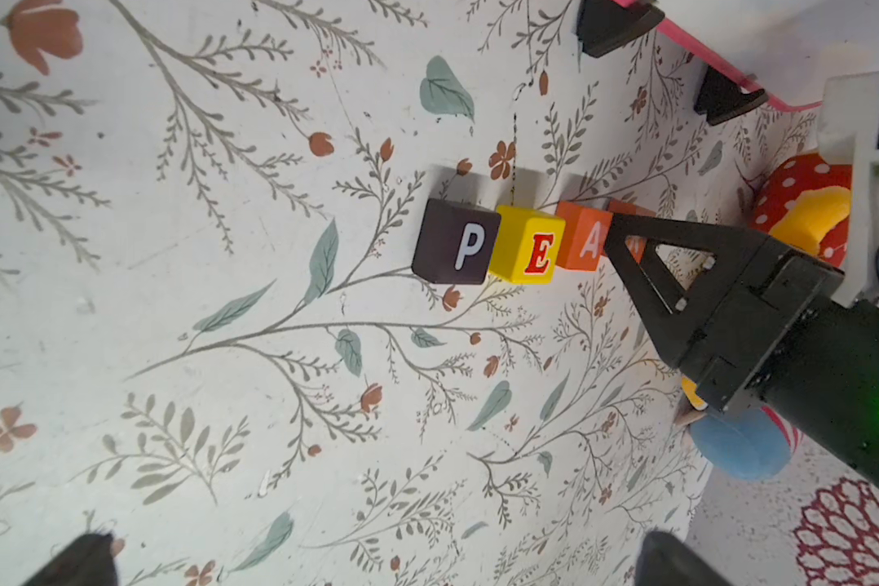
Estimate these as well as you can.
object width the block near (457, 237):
3 centimeters
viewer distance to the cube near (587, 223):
26 centimeters
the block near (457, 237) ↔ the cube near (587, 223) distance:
8 centimeters
